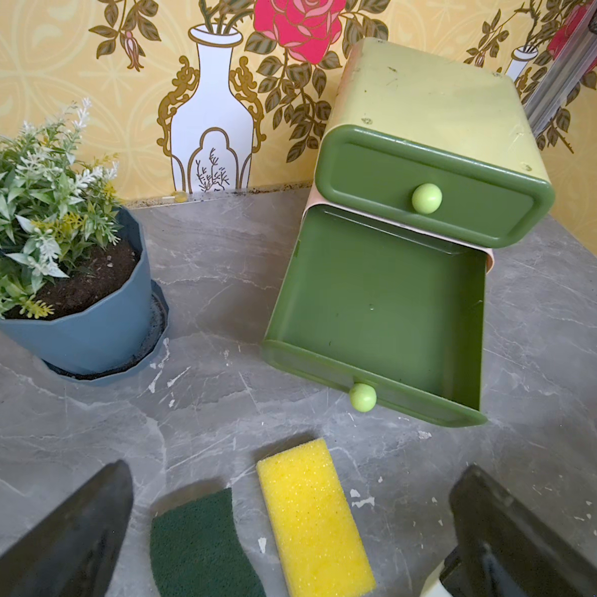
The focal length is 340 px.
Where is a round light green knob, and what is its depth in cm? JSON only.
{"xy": [428, 195], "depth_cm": 28.4}
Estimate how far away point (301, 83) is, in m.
0.49
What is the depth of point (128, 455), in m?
0.31
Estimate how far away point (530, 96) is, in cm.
68.4
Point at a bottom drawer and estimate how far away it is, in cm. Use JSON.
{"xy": [378, 315], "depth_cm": 36.4}
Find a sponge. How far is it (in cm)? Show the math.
Position in the image: (328, 572)
Edge pixels: (276, 540), (350, 514)
Span in the image = √((350 − 276)² + (540 − 514)²) = 78 px
Actual span ≈ 6.8 cm
Depth = focal length × actual span / span in the image = 340 × 6.8 / 78 = 29.6 cm
